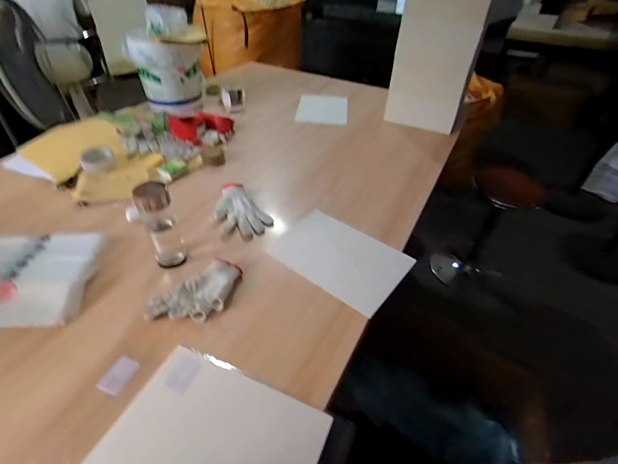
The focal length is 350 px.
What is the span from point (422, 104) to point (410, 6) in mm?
385

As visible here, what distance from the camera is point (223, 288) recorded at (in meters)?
0.690

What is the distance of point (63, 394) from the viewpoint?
560 millimetres

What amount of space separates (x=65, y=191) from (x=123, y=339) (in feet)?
1.779

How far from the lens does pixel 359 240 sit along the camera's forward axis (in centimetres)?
85.9

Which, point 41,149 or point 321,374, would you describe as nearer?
point 321,374

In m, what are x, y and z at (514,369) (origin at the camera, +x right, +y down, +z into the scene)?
(0.547, 0.366, 0.927)

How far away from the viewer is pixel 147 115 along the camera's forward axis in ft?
4.219

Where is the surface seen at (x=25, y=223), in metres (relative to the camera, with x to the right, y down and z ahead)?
(-0.705, -0.020, 0.867)

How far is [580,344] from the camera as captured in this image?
153.4 cm

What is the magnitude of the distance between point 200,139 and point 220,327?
2.357 feet

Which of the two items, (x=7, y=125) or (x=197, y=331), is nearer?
(x=197, y=331)

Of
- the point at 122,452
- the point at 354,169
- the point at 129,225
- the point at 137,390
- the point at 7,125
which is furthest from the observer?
the point at 7,125

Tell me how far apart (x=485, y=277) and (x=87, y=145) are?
1.671 metres

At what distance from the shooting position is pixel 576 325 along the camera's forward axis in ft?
5.089

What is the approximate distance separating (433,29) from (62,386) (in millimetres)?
1243

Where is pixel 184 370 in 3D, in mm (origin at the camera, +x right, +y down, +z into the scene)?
(-208, 231, 581)

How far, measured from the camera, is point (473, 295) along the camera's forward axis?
5.265 ft

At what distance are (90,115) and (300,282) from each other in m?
1.145

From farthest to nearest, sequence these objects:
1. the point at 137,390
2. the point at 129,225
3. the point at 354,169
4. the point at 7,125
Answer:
1. the point at 7,125
2. the point at 354,169
3. the point at 129,225
4. the point at 137,390

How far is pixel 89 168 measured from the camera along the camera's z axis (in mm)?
979

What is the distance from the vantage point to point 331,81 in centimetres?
160.6

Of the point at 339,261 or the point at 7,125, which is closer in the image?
the point at 339,261
